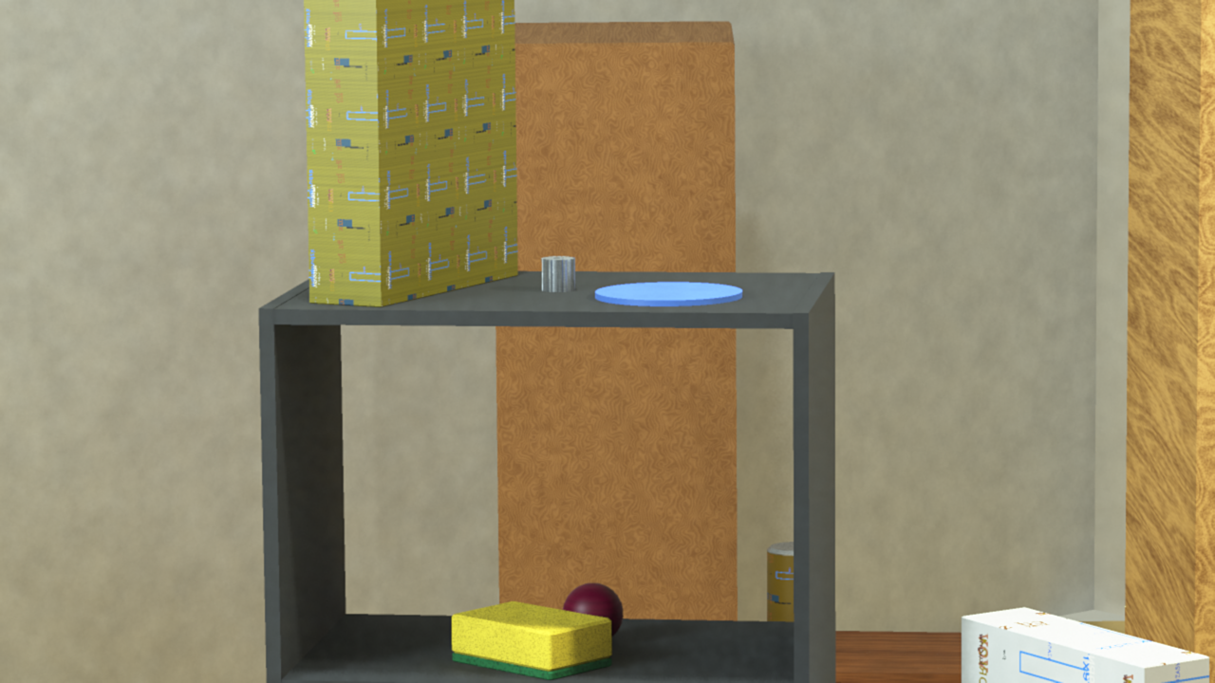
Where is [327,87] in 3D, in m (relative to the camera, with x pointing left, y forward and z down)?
(0.186, 2.715, -0.169)

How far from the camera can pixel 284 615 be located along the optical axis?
2756 millimetres

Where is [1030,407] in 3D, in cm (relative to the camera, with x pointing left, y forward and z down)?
(-75.3, 725.0, 11.7)

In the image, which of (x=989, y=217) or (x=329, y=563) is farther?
(x=989, y=217)

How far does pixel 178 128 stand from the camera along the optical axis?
6.073 meters

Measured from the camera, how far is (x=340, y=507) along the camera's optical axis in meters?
2.943

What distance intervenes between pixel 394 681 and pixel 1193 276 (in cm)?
117.2

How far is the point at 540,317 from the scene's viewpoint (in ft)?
8.829

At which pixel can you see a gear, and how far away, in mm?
(558, 274), 2790 mm

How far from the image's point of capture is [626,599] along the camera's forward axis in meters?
5.664

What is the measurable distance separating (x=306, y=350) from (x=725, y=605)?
2.890 meters

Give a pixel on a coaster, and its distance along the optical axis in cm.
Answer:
(668, 294), 274.1 cm

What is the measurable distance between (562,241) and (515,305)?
9.450ft

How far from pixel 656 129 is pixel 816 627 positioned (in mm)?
2861

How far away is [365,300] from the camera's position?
2.722 meters

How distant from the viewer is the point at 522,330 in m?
5.616

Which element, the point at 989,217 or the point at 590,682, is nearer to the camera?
the point at 590,682

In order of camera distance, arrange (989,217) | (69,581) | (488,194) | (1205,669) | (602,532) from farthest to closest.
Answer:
(989,217)
(69,581)
(602,532)
(488,194)
(1205,669)

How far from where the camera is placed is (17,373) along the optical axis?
19.494ft
